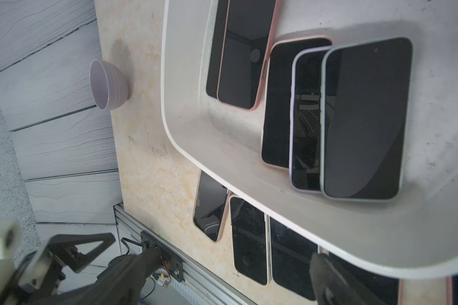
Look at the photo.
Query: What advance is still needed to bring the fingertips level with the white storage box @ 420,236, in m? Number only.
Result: 0.048
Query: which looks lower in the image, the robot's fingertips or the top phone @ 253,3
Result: the robot's fingertips
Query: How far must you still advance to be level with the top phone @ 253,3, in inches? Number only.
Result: 9.1
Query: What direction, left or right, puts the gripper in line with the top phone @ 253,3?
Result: right
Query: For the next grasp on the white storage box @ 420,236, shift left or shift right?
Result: right
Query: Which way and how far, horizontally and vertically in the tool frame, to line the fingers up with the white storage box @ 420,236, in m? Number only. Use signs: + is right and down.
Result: (0.166, 0.043)
